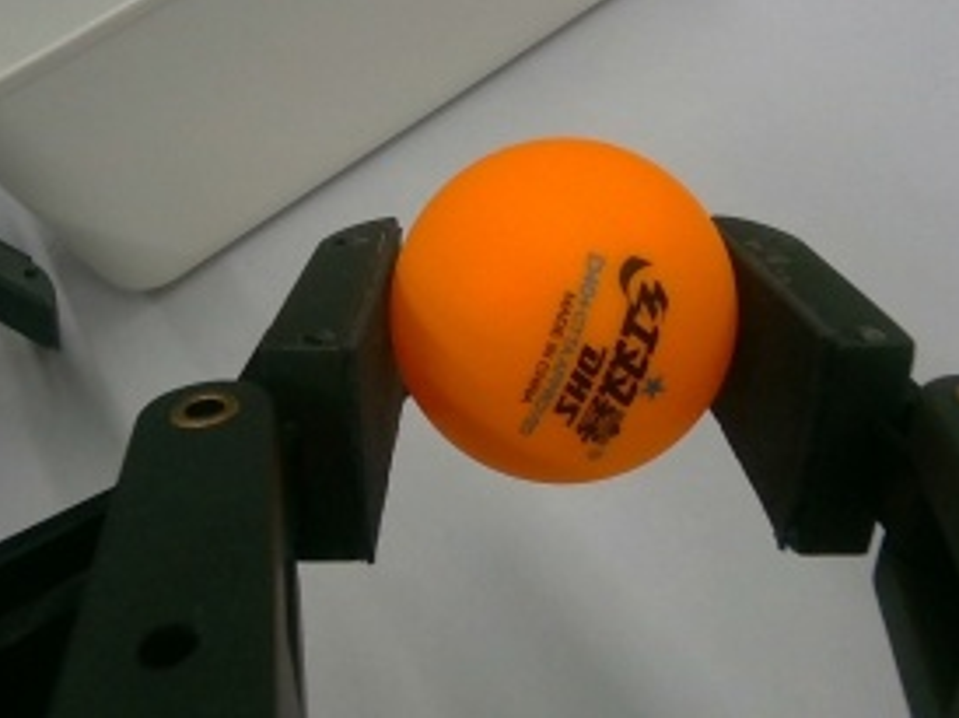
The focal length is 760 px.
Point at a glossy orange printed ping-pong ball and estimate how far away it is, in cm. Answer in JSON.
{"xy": [565, 295], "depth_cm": 8.2}
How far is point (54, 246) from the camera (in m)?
0.294
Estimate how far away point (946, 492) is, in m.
0.066
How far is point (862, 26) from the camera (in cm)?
28.0
